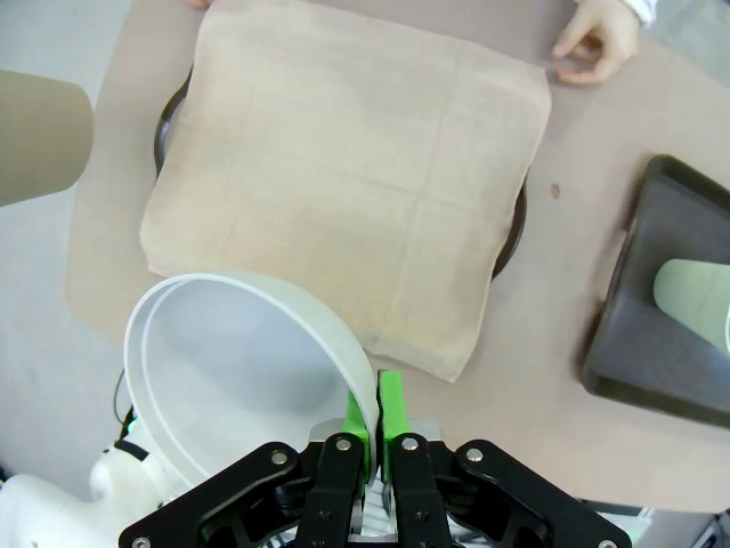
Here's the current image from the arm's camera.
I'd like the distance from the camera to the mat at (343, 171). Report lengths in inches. Somewhere near 16.9 inches.
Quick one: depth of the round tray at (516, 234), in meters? Somewhere near 0.403 meters.
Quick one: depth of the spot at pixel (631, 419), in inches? Roughly 15.9 inches from the viewpoint.
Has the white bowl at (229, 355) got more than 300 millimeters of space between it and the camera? no
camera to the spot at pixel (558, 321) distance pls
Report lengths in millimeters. Its depth is about 405 millimeters.
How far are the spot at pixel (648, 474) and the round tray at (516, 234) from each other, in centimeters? My estimate is 37.1 centimeters.
